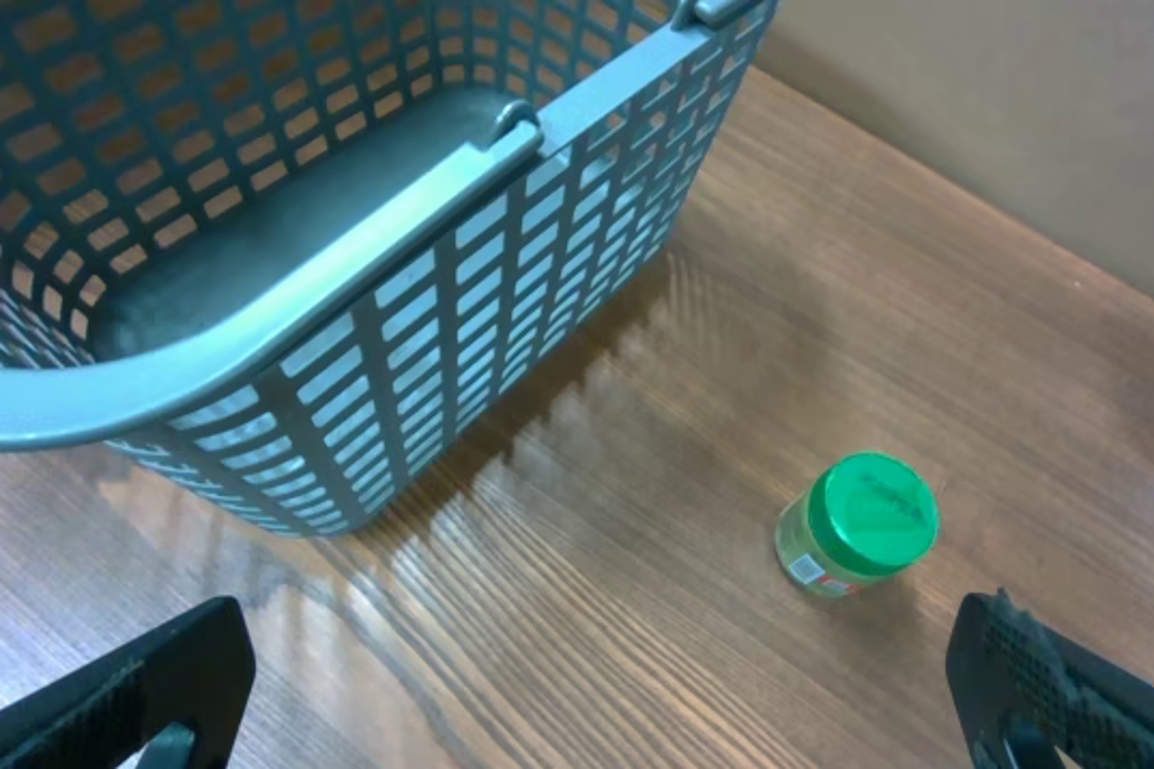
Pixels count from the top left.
If one sentence says the jar is not left of centre and another says the jar is not right of centre, which sentence is correct, the first or the second?
Answer: the first
If a printed copy of the photo were rotated by 180 degrees twice, where would the jar be, left or right?
Answer: right
